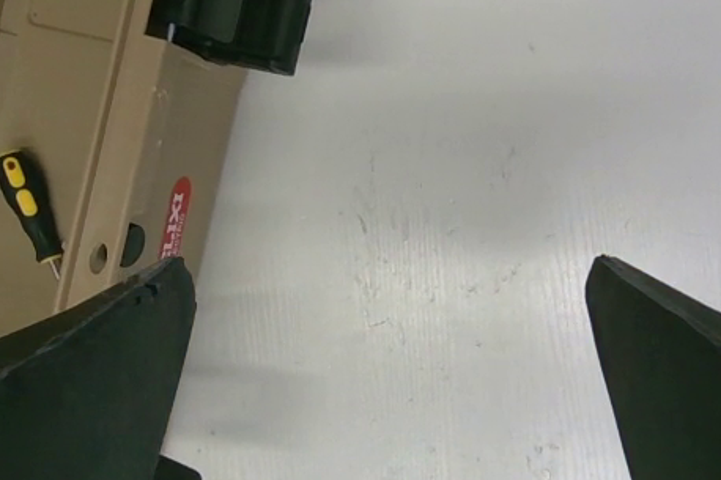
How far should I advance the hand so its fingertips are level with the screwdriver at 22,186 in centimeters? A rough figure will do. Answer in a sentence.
The remaining forward travel before the fingers are even with the screwdriver at 22,186 is 22 cm.
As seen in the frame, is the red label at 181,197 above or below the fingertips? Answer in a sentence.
The red label at 181,197 appears above the fingertips in the frame.
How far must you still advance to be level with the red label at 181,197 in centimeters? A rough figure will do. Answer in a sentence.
Projected onto the approach axis, the distance from the fingertips to the red label at 181,197 comes to 18 cm.
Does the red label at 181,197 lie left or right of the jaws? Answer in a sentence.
To grasp the red label at 181,197, the jaws have to slide left.
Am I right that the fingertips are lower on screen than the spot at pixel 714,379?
No.
